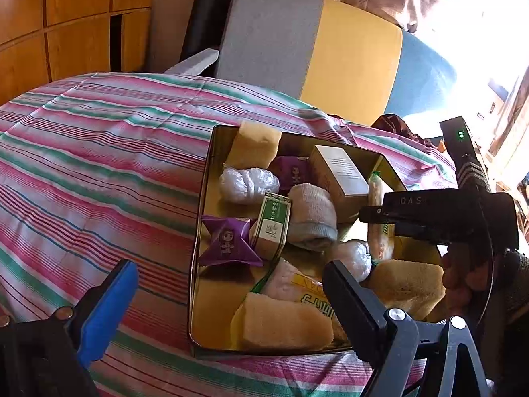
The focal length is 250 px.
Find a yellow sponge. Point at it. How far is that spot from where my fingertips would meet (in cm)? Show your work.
Where the fingertips would meet: at (228, 256), depth: about 13.1 cm
Yellow sponge: at (254, 149), depth: about 29.7 cm
Forward = object depth - fingertip depth = 29.7 - 13.1 = 16.6 cm
Right of the fingertips: about 3.1 cm
Down from the fingertips: about -8.7 cm
Total distance = sqrt(forward^2 + right^2 + down^2) = sqrt(16.6^2 + 3.1^2 + (-8.7)^2) = 19.0 cm
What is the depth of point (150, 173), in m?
0.31
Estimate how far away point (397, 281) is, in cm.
17.4
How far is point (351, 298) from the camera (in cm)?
8.1
